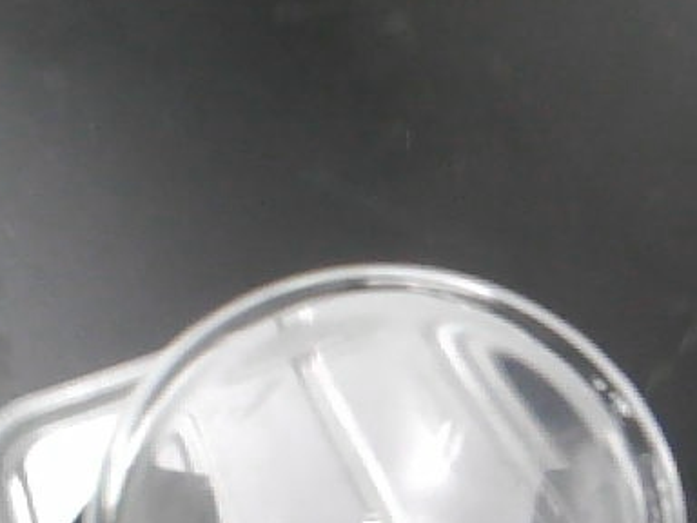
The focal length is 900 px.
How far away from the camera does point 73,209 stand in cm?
33.3

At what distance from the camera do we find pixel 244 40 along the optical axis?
0.420 meters

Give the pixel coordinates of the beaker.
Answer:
(387, 518)

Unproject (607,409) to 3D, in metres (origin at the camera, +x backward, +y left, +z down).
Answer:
(-0.101, -0.029, 0.017)

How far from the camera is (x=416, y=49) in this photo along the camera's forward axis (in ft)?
1.363

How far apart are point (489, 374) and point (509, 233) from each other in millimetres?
219

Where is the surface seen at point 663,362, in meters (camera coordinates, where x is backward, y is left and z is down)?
(-0.278, -0.098, 0.032)

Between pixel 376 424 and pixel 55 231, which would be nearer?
pixel 376 424

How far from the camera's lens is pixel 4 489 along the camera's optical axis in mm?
243

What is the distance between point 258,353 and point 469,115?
0.284m

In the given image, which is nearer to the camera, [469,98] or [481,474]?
[481,474]

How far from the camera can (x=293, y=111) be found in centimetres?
37.9

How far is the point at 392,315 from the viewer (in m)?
0.111

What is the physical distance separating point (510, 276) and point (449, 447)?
0.628ft

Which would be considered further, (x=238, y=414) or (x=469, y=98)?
(x=469, y=98)

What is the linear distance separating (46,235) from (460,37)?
211 mm

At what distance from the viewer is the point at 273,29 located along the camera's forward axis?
1.402 ft

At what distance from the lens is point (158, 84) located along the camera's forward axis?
15.52 inches
